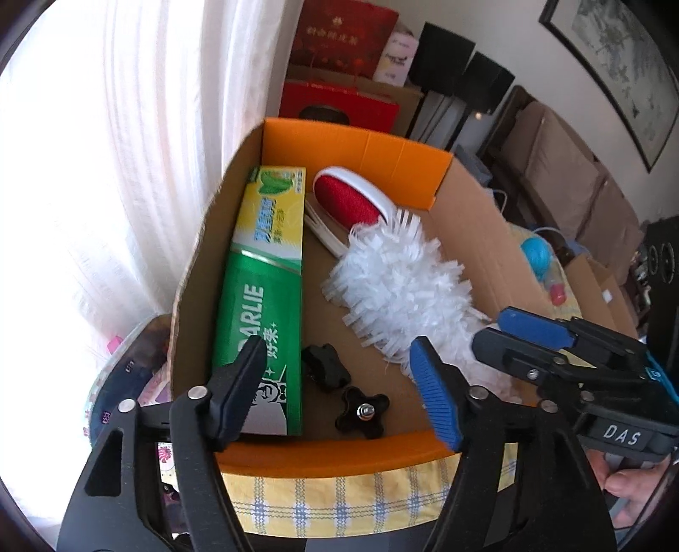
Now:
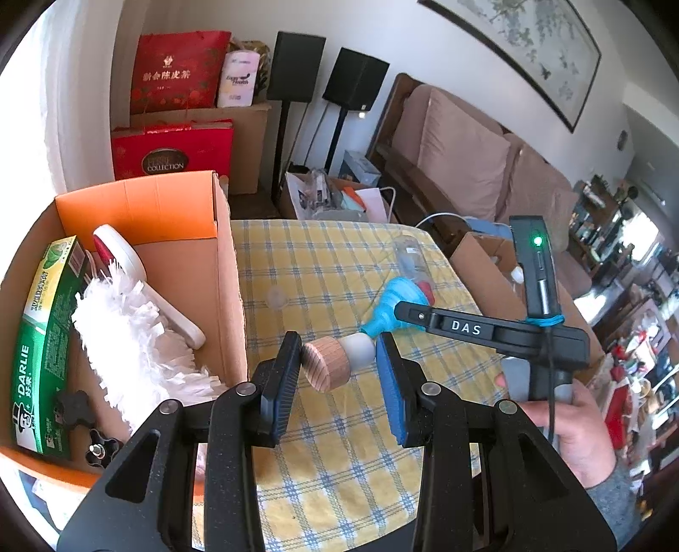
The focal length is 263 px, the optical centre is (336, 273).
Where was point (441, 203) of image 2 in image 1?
[548, 218]
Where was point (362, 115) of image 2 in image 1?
[478, 116]
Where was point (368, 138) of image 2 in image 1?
[480, 139]
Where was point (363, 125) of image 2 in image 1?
[477, 126]
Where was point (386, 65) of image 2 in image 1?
[512, 77]
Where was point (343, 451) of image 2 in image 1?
hidden
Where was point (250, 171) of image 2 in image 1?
hidden
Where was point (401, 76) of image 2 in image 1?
[518, 88]
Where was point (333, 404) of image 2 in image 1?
hidden
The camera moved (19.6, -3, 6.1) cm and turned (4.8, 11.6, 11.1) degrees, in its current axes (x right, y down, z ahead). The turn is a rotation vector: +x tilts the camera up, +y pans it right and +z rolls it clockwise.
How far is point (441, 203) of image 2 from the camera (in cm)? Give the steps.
Same point in image 1: (548, 218)
Lens distortion: too large to triangulate
Estimated depth ≈ 69.3 cm
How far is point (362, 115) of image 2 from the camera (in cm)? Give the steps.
Same point in image 1: (478, 116)
Lens distortion: too large to triangulate
Estimated depth ≈ 100.4 cm
